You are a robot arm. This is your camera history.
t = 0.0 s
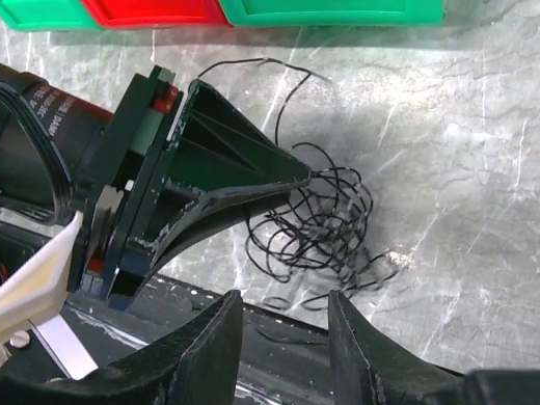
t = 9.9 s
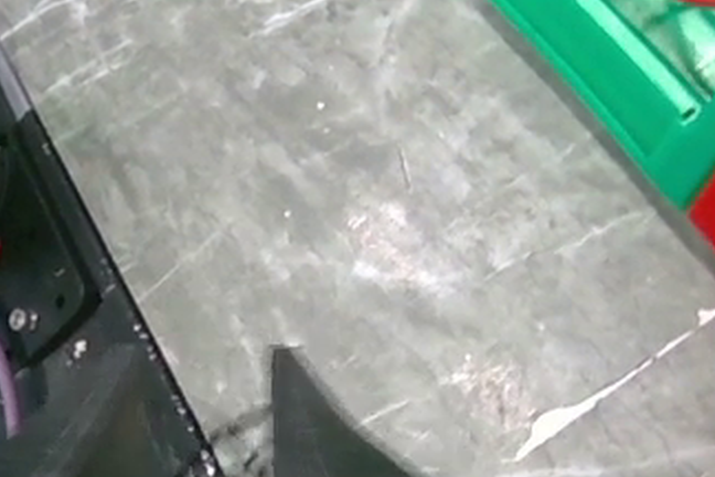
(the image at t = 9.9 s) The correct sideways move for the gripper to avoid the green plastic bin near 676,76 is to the left.
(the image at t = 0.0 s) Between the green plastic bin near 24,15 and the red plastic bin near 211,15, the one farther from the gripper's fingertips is the green plastic bin.
